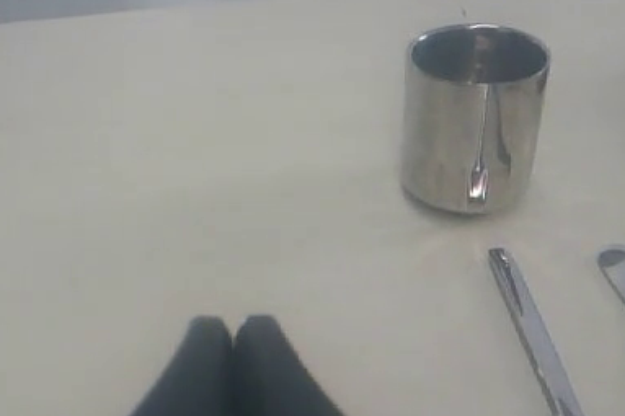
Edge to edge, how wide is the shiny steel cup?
63 millimetres.

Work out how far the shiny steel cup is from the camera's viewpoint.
378 millimetres.

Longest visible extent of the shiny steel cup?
101 millimetres.

